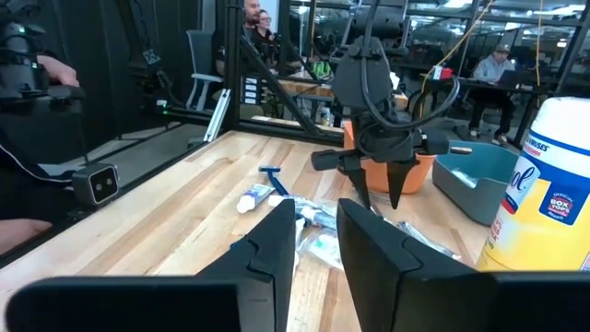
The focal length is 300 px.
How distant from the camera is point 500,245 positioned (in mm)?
290

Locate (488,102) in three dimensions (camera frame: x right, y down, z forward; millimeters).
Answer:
(2170, -707, 3300)

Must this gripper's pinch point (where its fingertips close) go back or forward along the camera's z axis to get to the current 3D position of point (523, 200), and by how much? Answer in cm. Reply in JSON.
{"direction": "forward", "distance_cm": 15.6}

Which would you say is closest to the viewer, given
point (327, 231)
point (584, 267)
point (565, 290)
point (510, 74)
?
point (565, 290)

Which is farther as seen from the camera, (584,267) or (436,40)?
(436,40)

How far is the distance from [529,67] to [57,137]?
178.48 inches

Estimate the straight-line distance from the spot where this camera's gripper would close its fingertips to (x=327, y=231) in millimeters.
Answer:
309

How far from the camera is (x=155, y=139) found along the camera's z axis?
9.478ft

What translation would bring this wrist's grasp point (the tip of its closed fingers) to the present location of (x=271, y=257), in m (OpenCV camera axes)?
(-0.015, 0.001, -0.044)

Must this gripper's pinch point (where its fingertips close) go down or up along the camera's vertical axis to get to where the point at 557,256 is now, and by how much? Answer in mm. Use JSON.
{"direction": "down", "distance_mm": 56}

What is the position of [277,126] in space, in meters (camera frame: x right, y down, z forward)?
(-0.039, -0.106, 0.802)

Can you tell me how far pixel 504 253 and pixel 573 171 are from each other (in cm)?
9.8

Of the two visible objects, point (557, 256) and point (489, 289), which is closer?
point (489, 289)

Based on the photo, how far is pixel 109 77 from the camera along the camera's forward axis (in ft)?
7.999

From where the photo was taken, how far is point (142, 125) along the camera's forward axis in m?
2.973

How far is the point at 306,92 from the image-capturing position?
170.6 cm

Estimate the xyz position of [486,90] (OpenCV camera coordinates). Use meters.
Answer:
(2.141, -0.836, 3.285)

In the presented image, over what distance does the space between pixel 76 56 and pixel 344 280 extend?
8.352 ft

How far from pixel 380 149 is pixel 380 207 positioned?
0.145 m

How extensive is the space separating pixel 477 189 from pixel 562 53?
4.059 m

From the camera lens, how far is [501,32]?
3337 mm

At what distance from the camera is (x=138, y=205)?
1.380 ft

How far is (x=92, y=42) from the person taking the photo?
2217mm

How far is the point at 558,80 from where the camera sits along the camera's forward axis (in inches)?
123.99

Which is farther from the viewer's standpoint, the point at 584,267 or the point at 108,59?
the point at 108,59

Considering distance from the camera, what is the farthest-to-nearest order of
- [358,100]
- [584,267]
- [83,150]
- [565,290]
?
[83,150] > [358,100] > [584,267] > [565,290]

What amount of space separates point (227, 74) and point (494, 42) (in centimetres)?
377.6
